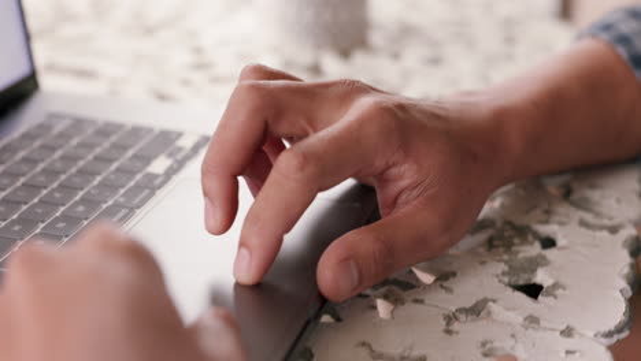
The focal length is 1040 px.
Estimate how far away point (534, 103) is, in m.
0.549
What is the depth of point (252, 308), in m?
0.416
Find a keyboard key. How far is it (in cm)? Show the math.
Position in the image: (158, 144)
Opposite edges: (136, 155), (178, 131)
Size in pixels = √((178 - 136)² + (155 - 131)²) = 48 px
True size ≈ 2.5 cm
Depth = focal length · true size / size in pixels = 1040 · 2.5 / 48 = 54.2 cm
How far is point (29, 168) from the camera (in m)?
0.510
